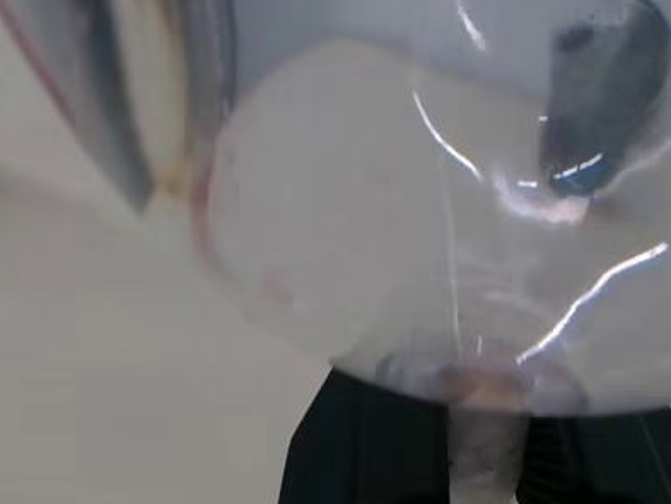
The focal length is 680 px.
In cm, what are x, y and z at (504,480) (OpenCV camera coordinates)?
(1.9, 2.5, 7.3)

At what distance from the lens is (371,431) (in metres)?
0.066

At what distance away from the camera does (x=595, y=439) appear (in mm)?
62

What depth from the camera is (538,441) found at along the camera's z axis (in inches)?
2.55

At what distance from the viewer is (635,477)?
0.201 feet

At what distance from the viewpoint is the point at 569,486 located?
62mm

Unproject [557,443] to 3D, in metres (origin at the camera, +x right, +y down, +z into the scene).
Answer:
(0.021, 0.018, 0.063)

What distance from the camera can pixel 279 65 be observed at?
0.139 metres

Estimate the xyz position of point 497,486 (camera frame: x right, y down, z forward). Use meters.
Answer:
(0.018, 0.026, 0.074)

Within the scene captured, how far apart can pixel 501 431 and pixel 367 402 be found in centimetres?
1.3

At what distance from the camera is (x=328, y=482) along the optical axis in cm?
6.4

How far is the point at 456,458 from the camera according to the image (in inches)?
2.77

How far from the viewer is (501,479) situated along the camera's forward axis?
73 mm
